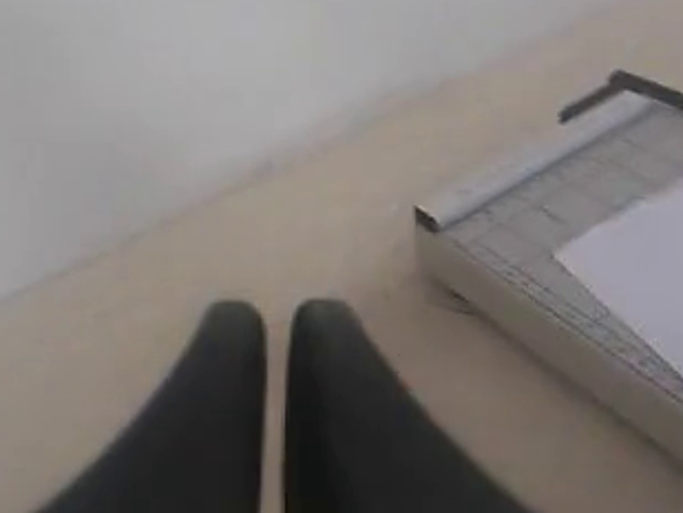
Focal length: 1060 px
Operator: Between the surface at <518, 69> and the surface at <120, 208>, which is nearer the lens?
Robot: surface at <120, 208>
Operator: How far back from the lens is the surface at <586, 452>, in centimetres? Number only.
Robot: 51
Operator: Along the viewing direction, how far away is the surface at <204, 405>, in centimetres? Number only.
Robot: 9
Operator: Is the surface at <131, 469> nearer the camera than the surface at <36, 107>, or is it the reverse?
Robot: surface at <131, 469>
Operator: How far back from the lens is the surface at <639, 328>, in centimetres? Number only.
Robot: 51
